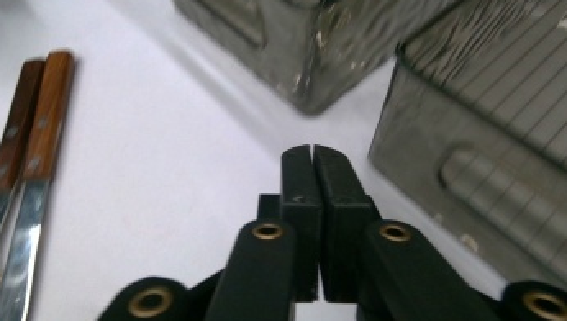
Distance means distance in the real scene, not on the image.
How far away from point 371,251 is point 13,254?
186 mm

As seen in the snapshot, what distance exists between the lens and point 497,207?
0.569ft

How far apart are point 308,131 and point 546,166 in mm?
117

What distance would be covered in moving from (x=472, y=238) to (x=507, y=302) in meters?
0.112

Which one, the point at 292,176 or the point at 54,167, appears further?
the point at 54,167

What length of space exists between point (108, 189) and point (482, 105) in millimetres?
212

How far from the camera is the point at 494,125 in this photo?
0.109 meters

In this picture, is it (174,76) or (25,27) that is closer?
(174,76)

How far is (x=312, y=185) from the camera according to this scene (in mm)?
80

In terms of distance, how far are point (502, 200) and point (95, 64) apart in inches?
10.18

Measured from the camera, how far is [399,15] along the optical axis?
0.628 ft

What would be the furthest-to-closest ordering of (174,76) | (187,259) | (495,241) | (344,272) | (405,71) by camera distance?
(174,76)
(187,259)
(495,241)
(405,71)
(344,272)

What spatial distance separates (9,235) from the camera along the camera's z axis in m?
0.182

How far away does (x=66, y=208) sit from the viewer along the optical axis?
0.189 metres

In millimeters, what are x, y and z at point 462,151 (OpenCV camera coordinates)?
(63, -3, 127)

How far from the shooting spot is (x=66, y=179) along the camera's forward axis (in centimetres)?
19.8

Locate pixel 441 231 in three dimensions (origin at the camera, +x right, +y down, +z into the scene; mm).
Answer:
(74, 33, 170)

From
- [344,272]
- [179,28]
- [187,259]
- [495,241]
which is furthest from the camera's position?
[179,28]

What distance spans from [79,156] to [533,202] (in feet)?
0.792

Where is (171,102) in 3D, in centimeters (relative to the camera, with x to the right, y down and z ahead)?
(-7.0, -3.6, 21.9)

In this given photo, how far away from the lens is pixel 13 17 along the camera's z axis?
0.893ft

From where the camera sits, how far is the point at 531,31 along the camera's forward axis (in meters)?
0.225

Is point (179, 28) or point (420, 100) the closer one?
point (420, 100)
